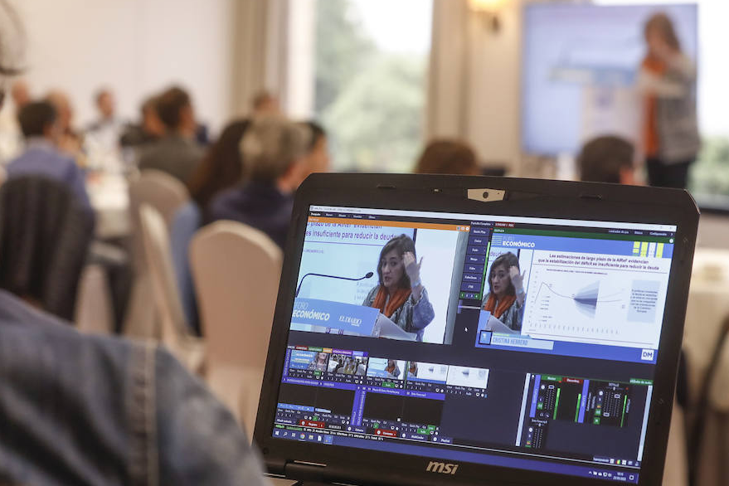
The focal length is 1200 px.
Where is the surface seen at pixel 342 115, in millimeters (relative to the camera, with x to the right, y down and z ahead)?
(-178, -1048, 9921)

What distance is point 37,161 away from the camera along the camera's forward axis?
530 centimetres

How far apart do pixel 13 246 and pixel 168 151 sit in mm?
1865

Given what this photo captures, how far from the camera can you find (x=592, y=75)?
688cm

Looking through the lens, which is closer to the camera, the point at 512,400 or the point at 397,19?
the point at 512,400

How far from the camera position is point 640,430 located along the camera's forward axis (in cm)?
116

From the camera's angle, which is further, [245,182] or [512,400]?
[245,182]

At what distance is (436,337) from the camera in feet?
4.12

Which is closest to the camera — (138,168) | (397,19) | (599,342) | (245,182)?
(599,342)

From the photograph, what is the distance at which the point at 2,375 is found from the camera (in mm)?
624

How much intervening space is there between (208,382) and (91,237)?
3.82 ft

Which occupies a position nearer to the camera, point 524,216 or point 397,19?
point 524,216

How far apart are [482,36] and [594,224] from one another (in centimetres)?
740

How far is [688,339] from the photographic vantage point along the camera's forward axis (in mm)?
4212

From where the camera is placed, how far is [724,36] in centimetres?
707

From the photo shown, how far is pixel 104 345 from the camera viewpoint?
64 centimetres

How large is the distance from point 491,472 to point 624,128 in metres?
5.68

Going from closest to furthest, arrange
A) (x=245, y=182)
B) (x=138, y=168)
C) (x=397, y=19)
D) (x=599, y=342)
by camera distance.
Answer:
(x=599, y=342), (x=245, y=182), (x=138, y=168), (x=397, y=19)

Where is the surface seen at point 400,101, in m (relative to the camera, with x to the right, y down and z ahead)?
(0.28, -1.10, 9.39)

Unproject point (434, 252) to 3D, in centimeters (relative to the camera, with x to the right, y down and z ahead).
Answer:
(7, 1, 128)

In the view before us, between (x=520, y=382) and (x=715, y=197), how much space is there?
6.43 meters

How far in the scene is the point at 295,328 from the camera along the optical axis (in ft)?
4.36

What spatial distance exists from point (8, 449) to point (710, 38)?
23.0ft
